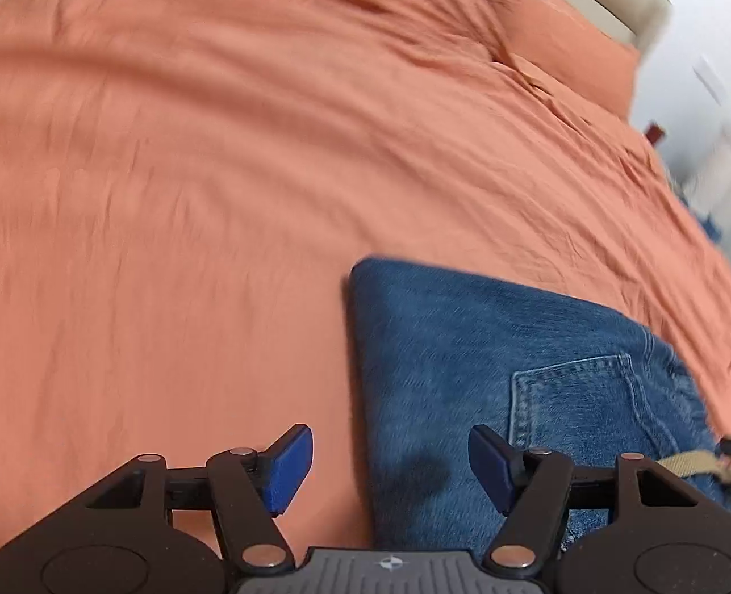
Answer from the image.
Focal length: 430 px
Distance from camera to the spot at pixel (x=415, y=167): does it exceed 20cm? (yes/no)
yes
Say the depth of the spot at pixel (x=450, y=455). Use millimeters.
about 166mm
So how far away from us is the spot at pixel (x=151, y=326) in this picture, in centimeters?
about 17.4cm
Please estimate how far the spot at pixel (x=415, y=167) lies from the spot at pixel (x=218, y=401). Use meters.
about 0.247m
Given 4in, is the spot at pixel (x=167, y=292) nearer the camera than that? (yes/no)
no
